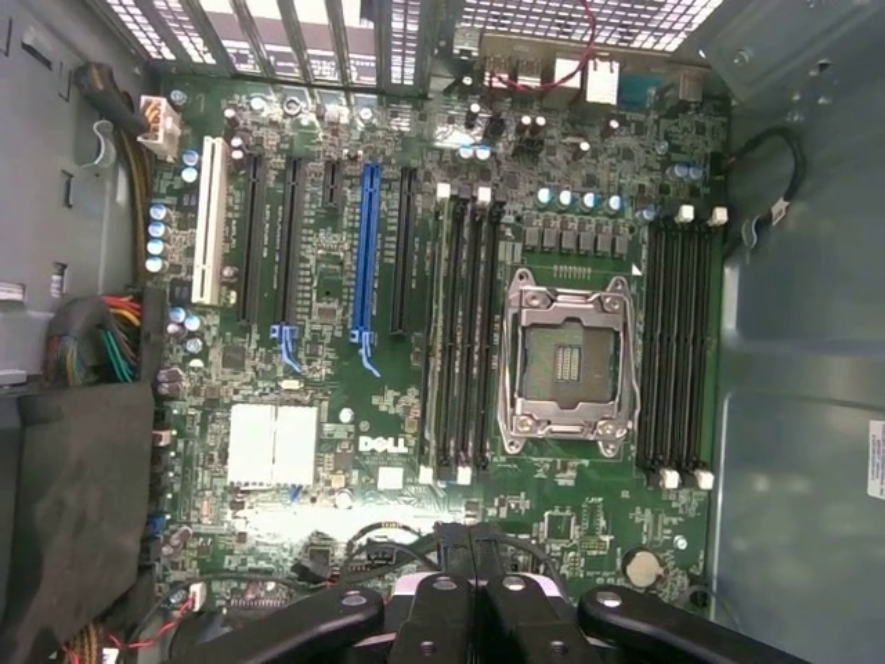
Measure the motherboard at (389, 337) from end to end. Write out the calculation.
Actual size ≈ 30.8 cm
Endpoints: (166, 329), (715, 349)
Size in pixels = sqrt((715 - 166)^2 + (349 - 329)^2) = 549 px
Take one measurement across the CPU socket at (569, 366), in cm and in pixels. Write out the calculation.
Actual size ≈ 8.5 cm
Endpoints: (567, 438), (573, 289)
Size in pixels = sqrt((573 - 567)^2 + (438 - 289)^2) = 149 px
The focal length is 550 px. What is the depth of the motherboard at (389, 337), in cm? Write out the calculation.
Depth = focal length * actual size / size in pixels = 550 * 30.8 / 549 = 30.9 cm
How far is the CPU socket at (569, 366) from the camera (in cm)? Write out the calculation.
Depth = focal length * actual size / size in pixels = 550 * 8.5 / 149 = 31.4 cm
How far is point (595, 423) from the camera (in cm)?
31.1
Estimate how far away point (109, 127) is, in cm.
25.2
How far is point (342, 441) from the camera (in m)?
0.30
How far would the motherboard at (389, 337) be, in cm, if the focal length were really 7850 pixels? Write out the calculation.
Depth = focal length * actual size / size in pixels = 7850 * 30.8 / 549 = 440.4 cm
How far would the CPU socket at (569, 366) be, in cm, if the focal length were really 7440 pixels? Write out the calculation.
Depth = focal length * actual size / size in pixels = 7440 * 8.5 / 149 = 424.4 cm
